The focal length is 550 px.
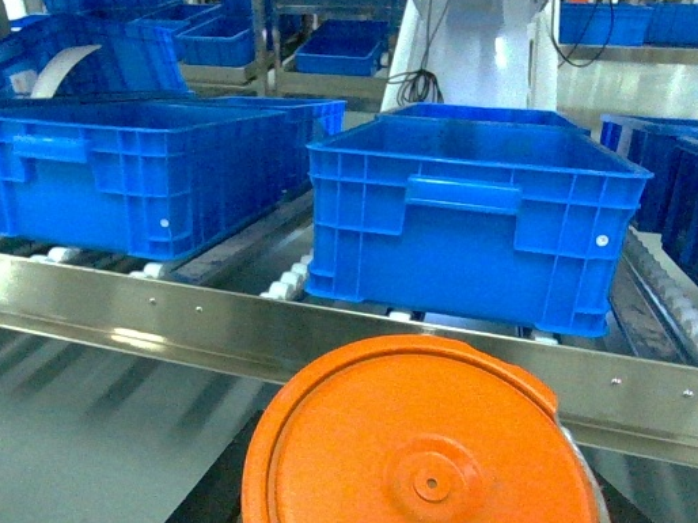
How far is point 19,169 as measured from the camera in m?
0.698

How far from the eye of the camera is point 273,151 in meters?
0.991

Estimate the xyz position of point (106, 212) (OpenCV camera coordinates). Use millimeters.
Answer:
(-315, -63, 696)

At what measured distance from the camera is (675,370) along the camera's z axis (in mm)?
502

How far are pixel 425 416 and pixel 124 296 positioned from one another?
1.999 feet

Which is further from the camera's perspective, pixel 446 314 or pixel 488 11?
pixel 488 11

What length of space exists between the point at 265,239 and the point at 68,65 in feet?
2.049

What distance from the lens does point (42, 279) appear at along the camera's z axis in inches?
24.92

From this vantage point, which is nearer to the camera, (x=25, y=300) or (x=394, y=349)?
(x=394, y=349)

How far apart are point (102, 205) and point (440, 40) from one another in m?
1.205

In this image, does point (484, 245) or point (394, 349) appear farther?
point (484, 245)

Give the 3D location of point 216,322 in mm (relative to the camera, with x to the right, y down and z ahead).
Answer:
(-148, 69, 598)

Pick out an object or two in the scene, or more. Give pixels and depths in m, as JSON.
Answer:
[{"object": "orange cap", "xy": [427, 482], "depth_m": 0.064}]

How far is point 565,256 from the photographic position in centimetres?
54.3

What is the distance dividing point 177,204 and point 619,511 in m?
0.682

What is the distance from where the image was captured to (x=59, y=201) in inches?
27.82

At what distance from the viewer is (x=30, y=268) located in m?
0.630

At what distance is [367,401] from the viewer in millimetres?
68
